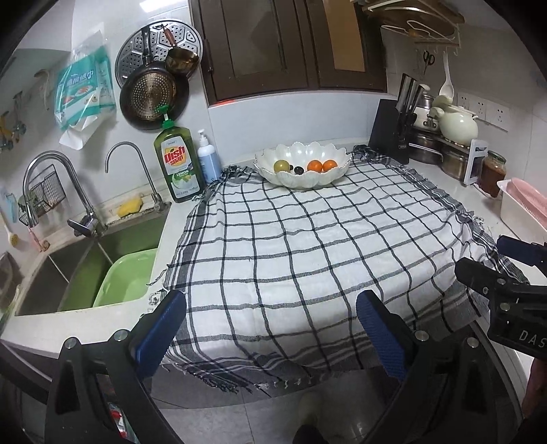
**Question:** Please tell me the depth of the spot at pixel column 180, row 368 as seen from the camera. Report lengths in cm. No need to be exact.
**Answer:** 26

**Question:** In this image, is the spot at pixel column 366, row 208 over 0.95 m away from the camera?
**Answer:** No

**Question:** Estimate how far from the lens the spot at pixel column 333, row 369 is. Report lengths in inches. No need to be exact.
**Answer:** 12

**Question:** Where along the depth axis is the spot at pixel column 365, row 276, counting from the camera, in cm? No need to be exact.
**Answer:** 30

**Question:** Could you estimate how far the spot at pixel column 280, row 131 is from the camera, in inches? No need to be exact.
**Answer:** 26

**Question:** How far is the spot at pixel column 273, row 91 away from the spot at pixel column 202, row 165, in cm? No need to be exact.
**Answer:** 37

